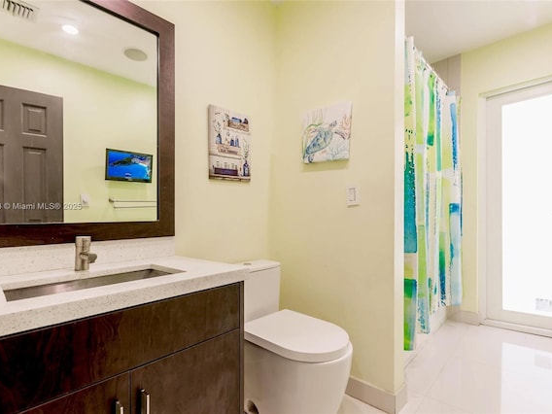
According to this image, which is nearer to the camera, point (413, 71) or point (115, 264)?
point (115, 264)

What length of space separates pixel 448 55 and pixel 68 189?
3340 millimetres

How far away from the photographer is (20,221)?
1039 millimetres

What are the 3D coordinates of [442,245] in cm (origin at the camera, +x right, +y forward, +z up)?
(134, 249, -31)

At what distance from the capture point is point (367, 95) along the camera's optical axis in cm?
167

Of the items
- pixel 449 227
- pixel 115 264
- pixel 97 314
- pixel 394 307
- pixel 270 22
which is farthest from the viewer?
pixel 449 227

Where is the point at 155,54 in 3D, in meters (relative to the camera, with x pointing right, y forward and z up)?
(-0.57, 1.42, 0.72)

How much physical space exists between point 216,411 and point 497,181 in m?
2.99

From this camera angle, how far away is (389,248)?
62.5 inches

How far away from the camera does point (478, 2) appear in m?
2.18

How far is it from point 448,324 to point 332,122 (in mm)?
2296

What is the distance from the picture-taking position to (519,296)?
8.90ft

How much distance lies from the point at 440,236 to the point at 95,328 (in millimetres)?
2491

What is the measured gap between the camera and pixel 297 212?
78.3 inches

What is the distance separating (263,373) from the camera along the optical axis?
1.40 metres

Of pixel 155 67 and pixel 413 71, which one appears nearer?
pixel 155 67

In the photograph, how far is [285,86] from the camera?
2086 millimetres

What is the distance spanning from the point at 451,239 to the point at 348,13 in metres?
1.93

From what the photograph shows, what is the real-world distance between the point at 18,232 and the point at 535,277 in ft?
11.5

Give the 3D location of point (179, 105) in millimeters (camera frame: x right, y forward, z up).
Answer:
(-494, 1540, 518)

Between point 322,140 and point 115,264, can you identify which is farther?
point 322,140

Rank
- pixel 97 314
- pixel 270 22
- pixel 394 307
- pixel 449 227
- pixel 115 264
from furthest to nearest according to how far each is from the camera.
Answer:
pixel 449 227
pixel 270 22
pixel 394 307
pixel 115 264
pixel 97 314

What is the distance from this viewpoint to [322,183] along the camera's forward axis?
1866 millimetres
